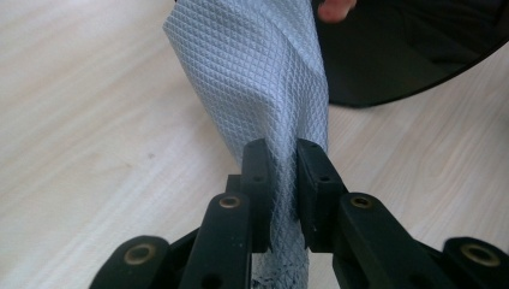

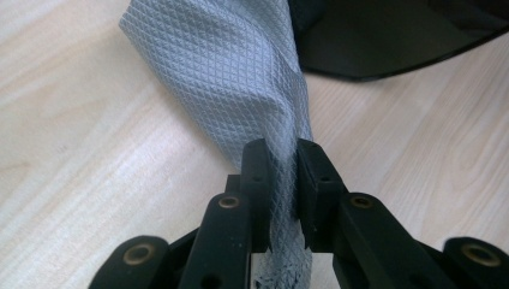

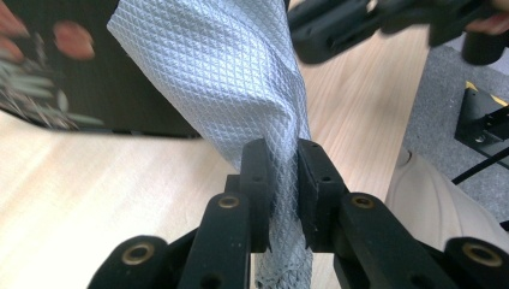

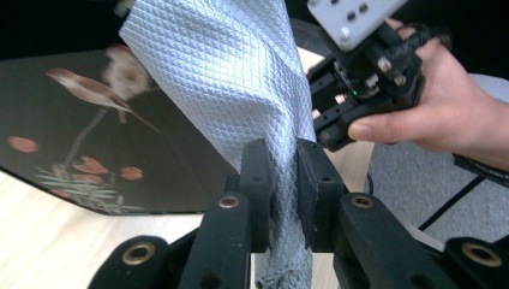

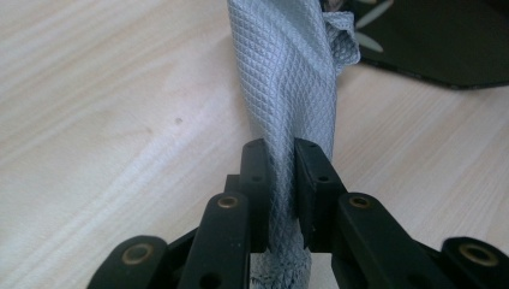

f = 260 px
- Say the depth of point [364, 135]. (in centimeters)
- I'd estimate 14.7 centimetres.
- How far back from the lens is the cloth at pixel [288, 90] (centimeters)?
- It's 9.7 centimetres away.
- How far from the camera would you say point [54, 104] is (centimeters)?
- That's 12.7 centimetres.
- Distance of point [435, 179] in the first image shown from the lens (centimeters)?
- I'd estimate 20.1 centimetres.
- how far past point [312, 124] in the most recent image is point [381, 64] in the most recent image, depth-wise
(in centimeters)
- Roughly 4.9 centimetres.
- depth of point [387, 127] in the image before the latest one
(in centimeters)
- 17.1 centimetres or so.
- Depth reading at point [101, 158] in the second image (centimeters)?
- I'd say 12.0 centimetres.
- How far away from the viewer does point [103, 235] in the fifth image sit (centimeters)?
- 12.0 centimetres from the camera.
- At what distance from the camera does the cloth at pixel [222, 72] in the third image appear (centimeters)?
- That's 9.1 centimetres.
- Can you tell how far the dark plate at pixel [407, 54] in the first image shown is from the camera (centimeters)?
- The dark plate at pixel [407, 54] in the first image shown sits about 15.7 centimetres away.
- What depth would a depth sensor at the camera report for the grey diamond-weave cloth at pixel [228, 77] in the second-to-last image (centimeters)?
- Roughly 9.1 centimetres from the viewpoint.
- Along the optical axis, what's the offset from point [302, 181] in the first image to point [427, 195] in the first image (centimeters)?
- by 10.9 centimetres
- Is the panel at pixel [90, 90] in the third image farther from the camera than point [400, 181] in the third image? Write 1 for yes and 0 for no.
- 0
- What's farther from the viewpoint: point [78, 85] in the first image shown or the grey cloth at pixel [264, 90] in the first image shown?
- I'd go with point [78, 85] in the first image shown.
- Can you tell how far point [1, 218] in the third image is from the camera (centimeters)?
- That's 15.7 centimetres.
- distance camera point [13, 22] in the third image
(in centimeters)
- Approximately 10.6 centimetres.
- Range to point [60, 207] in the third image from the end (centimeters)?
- Point [60, 207] in the third image from the end sits about 16.4 centimetres away.
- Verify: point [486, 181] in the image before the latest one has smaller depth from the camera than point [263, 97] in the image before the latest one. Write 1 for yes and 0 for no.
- 0
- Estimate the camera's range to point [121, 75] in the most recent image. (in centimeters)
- Close to 13.4 centimetres.
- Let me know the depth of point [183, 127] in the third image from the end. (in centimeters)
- That's 17.6 centimetres.
